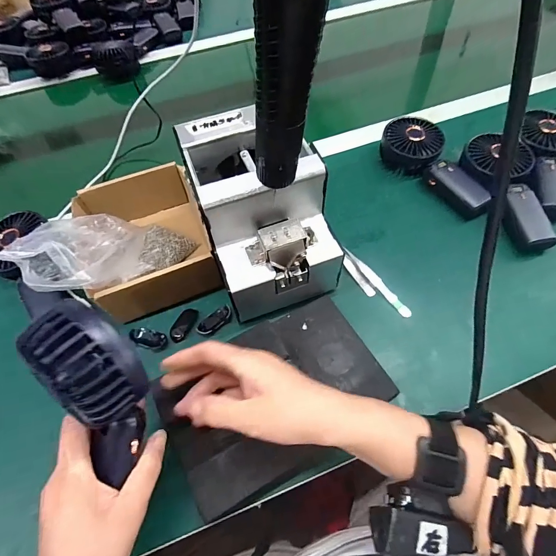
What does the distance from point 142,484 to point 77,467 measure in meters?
0.05

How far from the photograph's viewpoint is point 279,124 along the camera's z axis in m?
0.23

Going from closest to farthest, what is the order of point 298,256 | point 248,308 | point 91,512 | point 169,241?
1. point 91,512
2. point 298,256
3. point 248,308
4. point 169,241

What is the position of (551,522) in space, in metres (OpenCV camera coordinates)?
(0.180, 0.161, 0.225)

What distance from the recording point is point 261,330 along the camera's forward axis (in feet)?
1.19

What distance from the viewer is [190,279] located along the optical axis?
43.0 cm

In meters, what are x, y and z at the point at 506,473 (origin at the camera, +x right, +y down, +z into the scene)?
(0.161, 0.137, 0.241)

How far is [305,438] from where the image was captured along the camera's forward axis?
0.25 m

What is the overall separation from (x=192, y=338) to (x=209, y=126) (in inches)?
9.10

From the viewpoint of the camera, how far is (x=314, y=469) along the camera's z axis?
321mm

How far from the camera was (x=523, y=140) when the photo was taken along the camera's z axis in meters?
0.49

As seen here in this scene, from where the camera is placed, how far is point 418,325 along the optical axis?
39.0 centimetres

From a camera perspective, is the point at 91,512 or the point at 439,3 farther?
the point at 439,3

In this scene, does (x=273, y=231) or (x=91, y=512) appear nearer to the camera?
(x=91, y=512)

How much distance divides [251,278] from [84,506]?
21.6 cm

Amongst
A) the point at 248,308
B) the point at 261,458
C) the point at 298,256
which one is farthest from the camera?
the point at 248,308

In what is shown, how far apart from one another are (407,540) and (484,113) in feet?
1.93

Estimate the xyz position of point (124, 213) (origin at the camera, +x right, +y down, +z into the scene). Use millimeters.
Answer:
(-218, -92, 488)

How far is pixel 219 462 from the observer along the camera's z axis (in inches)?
11.93

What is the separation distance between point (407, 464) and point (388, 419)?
3.2cm

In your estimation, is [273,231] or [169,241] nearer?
[273,231]

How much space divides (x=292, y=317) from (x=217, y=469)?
169mm

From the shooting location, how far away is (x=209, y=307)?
0.42 meters
